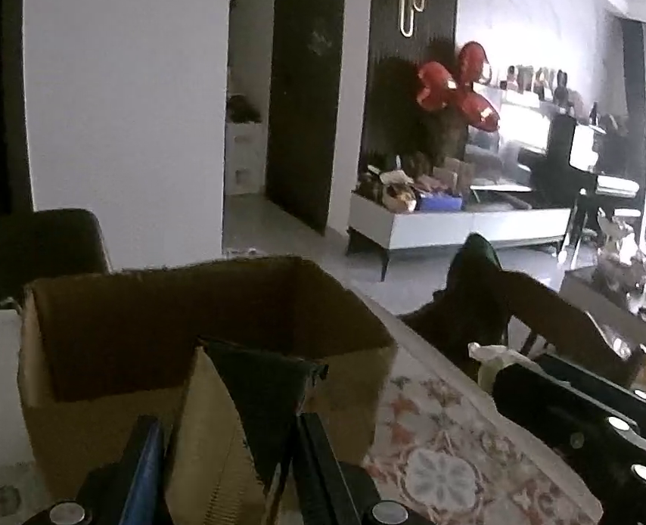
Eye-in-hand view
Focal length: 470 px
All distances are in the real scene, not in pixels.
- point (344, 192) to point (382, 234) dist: 0.5 m
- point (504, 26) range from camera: 2.8 m
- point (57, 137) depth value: 1.1 m
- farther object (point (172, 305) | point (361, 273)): point (361, 273)
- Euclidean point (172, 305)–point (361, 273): 2.2 m
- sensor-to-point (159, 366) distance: 0.4 m
